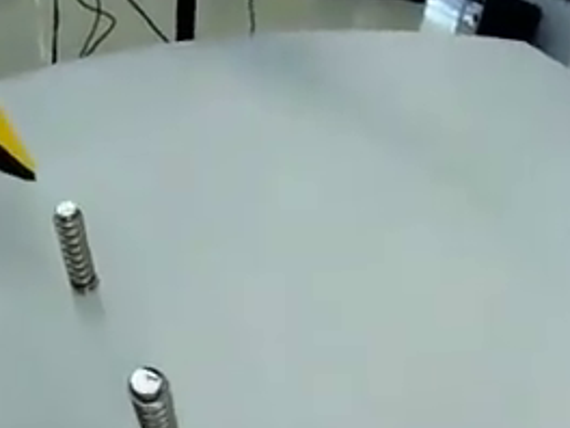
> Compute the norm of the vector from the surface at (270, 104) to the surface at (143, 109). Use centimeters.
13.5
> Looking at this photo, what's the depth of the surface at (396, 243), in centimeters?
33.8
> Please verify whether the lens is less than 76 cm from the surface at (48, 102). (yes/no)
yes
